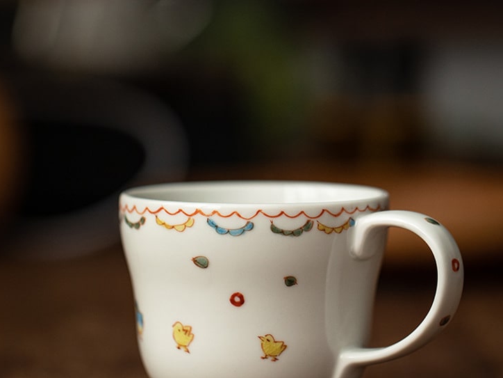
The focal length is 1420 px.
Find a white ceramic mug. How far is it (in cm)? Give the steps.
Pixel: (267, 292)
Edge pixels: (136, 301), (461, 281)
Size in the image = sqrt((461 - 136)^2 + (301 - 281)^2) = 326 px
Physical size ≈ 9.9 cm
Depth = focal length * physical size / size in the image = 1420 * 9.9 / 326 = 43.1 cm
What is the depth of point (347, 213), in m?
0.423
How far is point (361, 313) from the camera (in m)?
0.442
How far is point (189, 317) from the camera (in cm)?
43.3
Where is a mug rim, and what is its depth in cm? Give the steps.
Pixel: (259, 194)
Edge pixels: (121, 192), (388, 194)
Size in the image = sqrt((388 - 121)^2 + (194 - 192)^2) = 267 px
Physical size ≈ 8.9 cm
Depth = focal length * physical size / size in the image = 1420 * 8.9 / 267 = 47.3 cm
